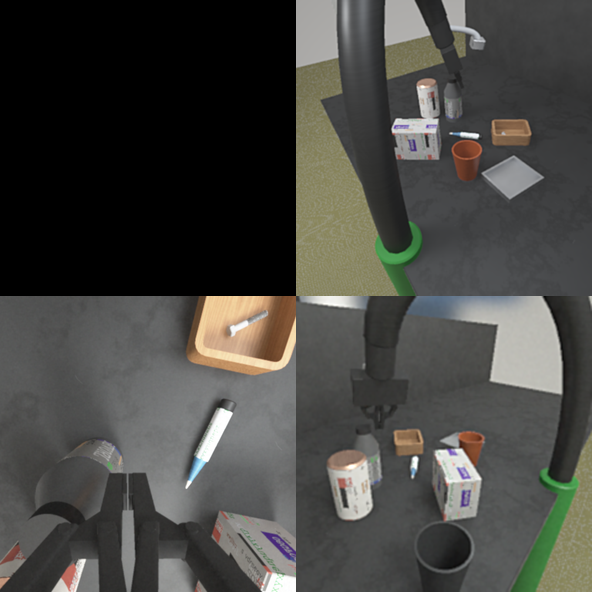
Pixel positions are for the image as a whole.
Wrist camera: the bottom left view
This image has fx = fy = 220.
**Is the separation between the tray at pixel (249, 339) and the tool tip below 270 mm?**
yes

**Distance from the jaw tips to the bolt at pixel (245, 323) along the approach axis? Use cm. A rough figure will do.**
14 cm

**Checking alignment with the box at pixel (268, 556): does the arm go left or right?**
right

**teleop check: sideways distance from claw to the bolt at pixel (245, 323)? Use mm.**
right by 110 mm

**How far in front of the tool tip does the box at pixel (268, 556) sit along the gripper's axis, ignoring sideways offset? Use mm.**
23 mm

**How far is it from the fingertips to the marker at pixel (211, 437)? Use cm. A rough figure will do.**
14 cm

